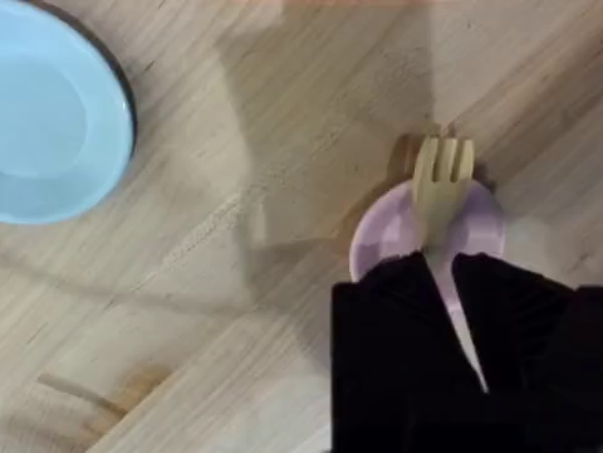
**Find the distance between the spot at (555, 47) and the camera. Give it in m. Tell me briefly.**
Around 0.196 meters.

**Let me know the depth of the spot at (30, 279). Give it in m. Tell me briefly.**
The depth is 0.205 meters.

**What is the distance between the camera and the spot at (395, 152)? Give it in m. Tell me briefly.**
Approximately 0.205 meters.

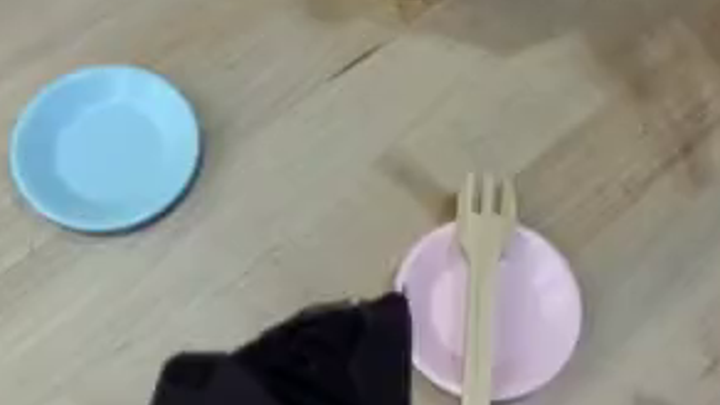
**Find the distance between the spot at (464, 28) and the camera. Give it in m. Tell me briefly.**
Around 0.436 meters.

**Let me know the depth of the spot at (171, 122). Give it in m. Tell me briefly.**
The depth is 0.404 meters.

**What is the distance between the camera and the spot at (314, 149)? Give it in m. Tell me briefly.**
Approximately 0.409 meters.

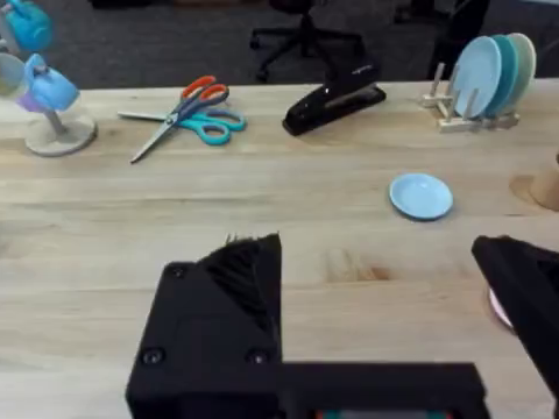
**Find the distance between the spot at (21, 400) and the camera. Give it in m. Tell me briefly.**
Around 0.395 meters.

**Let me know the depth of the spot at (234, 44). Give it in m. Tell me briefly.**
The depth is 2.600 meters.

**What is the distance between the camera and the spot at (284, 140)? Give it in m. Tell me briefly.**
Approximately 0.638 meters.

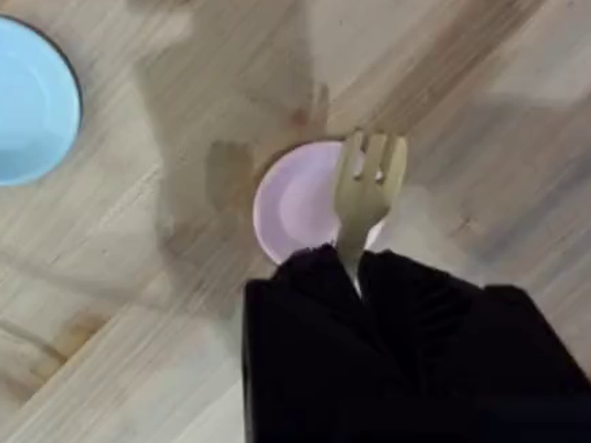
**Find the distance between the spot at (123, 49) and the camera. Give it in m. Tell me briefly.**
Around 0.237 meters.

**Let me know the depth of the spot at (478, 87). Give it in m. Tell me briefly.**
The depth is 0.297 meters.

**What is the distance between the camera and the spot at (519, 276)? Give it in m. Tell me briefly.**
Approximately 0.352 meters.

